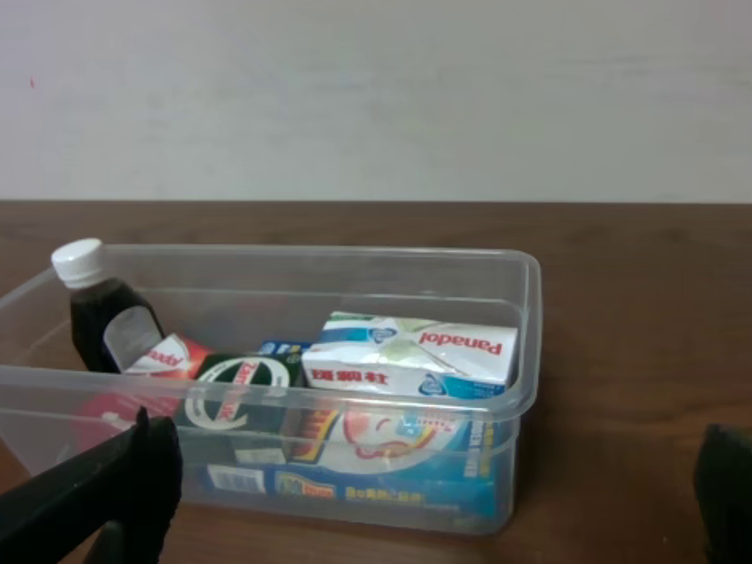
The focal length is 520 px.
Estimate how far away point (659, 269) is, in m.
0.462
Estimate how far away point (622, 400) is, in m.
0.333
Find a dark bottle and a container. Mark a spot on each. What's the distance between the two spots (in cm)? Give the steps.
Dark bottle: at (114, 325), depth ~ 33.7 cm
Container: at (237, 296), depth ~ 36.0 cm
Gap across the image ~ 7.4 cm
Depth gap = 36.0 - 33.7 = 2.3 cm
Total distance = sqrt(gap across the image**2 + depth gap**2) = sqrt(7.4**2 + 2.3**2) = 7.7 cm
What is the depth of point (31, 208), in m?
0.746
